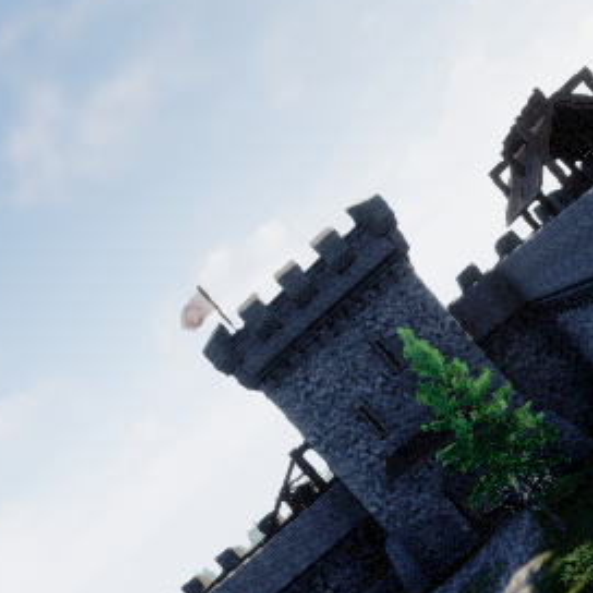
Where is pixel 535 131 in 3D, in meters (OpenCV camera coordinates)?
(9.04, -5.88, 27.26)

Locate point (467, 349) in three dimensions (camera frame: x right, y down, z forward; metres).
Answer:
(8.89, 2.90, 35.46)

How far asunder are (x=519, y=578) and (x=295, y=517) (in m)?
19.1

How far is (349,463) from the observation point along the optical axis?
35.5m

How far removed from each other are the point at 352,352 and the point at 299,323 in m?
3.05

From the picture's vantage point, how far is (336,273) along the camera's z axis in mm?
35790

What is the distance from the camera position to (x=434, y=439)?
34692mm

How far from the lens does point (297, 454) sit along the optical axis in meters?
39.3

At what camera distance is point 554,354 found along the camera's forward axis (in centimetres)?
3777

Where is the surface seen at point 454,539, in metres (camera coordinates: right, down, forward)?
(8.32, 12.72, 34.23)

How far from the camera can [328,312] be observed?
36017mm

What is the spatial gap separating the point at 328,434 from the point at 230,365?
244 inches

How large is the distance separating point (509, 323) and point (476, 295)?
7.78 feet

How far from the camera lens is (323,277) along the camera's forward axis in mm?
36149

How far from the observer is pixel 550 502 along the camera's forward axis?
30.2 meters

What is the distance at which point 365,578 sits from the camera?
125 ft

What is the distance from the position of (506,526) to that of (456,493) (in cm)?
940

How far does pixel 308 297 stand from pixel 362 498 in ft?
35.3
